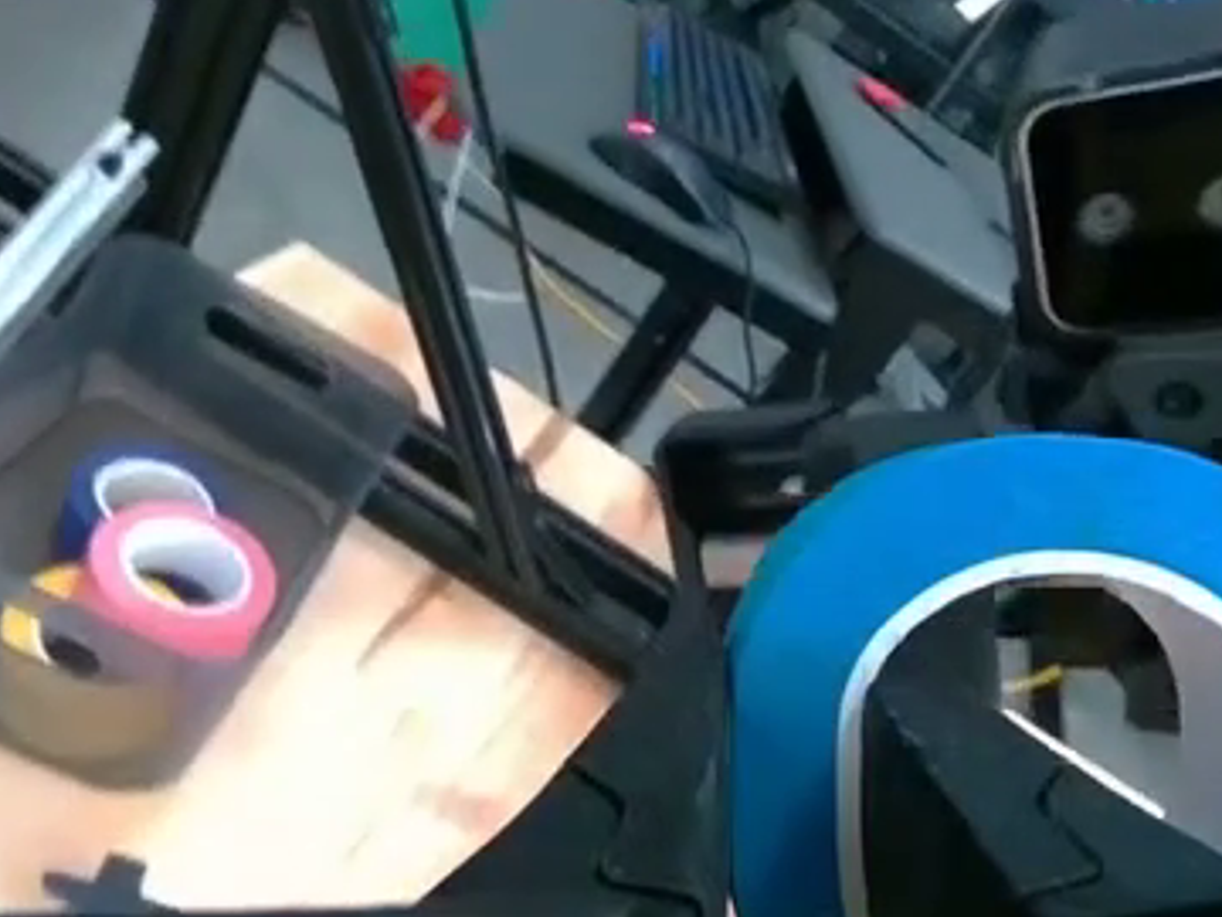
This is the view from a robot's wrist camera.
If something were placed exactly halfway between the blue tape roll seen at 958,507 and the pink tape roll seen at 174,548, would it appear to the right of the blue tape roll seen at 958,507?
(A) no
(B) yes
(A)
Suppose a calibration error shifted a marker from the pink tape roll seen at 174,548 to the blue tape roll seen at 958,507. In which direction is the shift, left or right?
(A) left
(B) right
(B)
If the camera moved only as far as the blue tape roll seen at 958,507 is away, would it still fall short of the pink tape roll seen at 174,548?
(A) no
(B) yes
(B)
